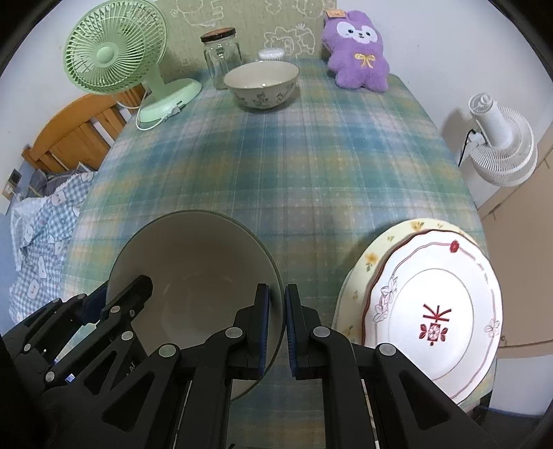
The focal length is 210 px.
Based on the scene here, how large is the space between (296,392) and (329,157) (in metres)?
0.283

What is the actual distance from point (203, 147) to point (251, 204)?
0.468 ft

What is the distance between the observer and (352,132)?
28.7cm

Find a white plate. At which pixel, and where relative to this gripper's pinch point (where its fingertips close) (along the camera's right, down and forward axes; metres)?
[431, 311], offset (0.151, 0.036, 0.026)

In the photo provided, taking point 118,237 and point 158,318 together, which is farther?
point 118,237

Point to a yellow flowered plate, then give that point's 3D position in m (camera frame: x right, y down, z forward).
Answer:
(373,255), at (0.085, 0.016, 0.170)

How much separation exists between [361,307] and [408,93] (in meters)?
0.496

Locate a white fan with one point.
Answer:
(501,144)

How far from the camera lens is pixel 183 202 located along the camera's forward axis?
10.31 inches

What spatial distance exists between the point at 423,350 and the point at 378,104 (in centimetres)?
40.5

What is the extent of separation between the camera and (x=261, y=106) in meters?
0.293

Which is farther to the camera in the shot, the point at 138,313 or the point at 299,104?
the point at 299,104

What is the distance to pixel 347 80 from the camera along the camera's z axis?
0.323 m

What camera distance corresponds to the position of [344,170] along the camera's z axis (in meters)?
0.258

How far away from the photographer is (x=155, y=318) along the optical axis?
0.449 ft

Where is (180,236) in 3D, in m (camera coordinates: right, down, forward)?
(-0.067, -0.001, 0.140)

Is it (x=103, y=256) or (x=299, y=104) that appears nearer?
(x=103, y=256)

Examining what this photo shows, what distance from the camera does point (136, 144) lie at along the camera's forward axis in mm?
337

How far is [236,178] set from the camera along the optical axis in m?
0.268

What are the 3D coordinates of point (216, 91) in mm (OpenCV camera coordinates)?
(-129, -322, 378)
